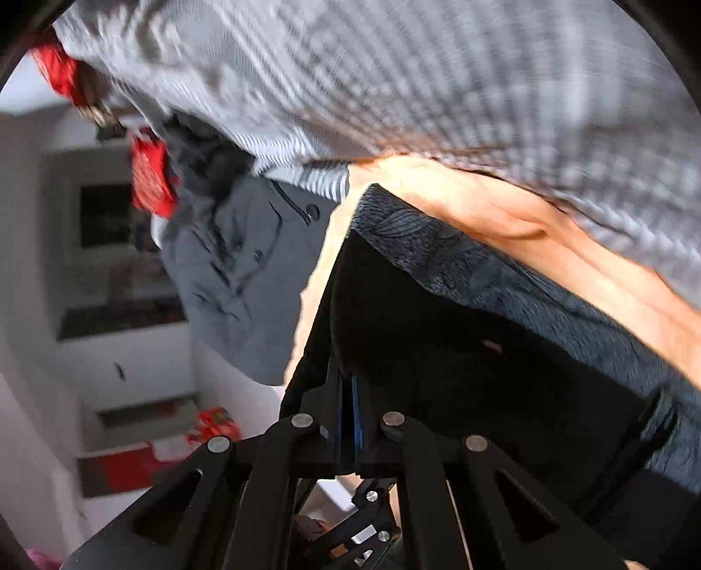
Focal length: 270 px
Point (443, 92) — depth? Looks like 0.102 m.
Work out how far point (279, 130) is from the camera's viewpoint. 0.270 m or so.
What's farther from the viewpoint: point (135, 354) or point (280, 436)? I'd go with point (135, 354).
What is the distance between the camera and point (472, 145)? Somewhere near 0.144 m.
Which one is closer up, point (299, 426) or point (213, 288)? Point (299, 426), by the look of it.
